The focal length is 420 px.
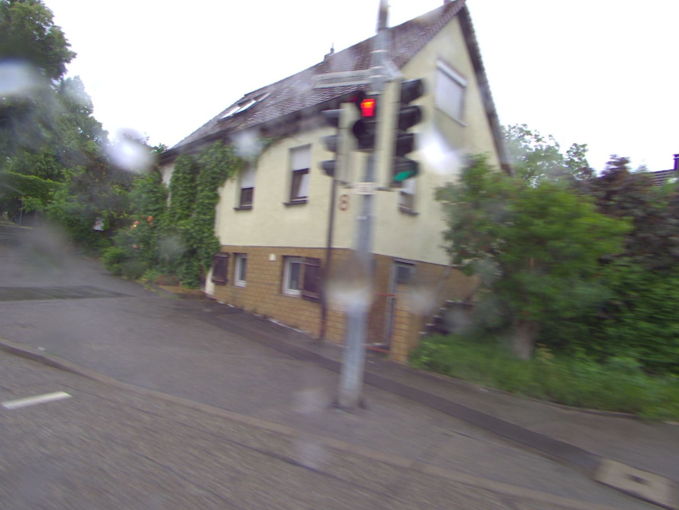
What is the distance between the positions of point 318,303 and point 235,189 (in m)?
4.18

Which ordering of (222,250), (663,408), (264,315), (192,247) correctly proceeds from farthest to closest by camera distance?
1. (192,247)
2. (222,250)
3. (264,315)
4. (663,408)

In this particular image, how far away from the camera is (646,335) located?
7.12 metres

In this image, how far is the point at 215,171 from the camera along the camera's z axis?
10.9 meters

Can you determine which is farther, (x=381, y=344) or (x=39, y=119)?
(x=39, y=119)

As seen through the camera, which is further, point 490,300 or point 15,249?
point 15,249

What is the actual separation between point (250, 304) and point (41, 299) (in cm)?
414

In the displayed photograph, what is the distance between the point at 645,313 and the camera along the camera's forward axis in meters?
7.43

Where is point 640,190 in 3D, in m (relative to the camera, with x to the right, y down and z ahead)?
(5.81, -1.20, 8.50)

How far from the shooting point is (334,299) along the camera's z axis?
792cm

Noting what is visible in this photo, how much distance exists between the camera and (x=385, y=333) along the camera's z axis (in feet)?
28.4

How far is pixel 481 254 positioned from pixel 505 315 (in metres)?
1.75

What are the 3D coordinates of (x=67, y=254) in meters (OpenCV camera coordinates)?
(-12.43, -0.02, 18.43)

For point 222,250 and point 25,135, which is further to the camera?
point 25,135

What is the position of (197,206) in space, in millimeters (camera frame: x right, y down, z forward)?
(-3931, -1289, 11387)

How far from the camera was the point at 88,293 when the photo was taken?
29.8 feet

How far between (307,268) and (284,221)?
4.55ft

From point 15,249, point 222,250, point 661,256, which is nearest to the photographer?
point 661,256

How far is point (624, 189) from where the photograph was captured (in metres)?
8.30

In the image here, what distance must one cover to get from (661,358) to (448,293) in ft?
14.4

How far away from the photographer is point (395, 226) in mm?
8811

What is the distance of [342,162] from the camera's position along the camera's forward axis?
176 inches

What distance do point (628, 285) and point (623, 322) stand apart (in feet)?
2.06
